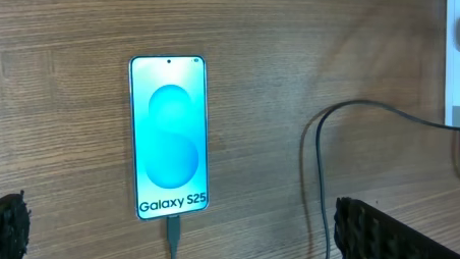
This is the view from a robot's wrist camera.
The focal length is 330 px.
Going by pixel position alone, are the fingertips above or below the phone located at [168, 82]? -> Below
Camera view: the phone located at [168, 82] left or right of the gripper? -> Left
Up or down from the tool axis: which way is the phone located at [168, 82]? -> Down
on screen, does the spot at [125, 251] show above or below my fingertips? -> Below
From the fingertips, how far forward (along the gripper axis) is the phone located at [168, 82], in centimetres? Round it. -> Around 20 cm
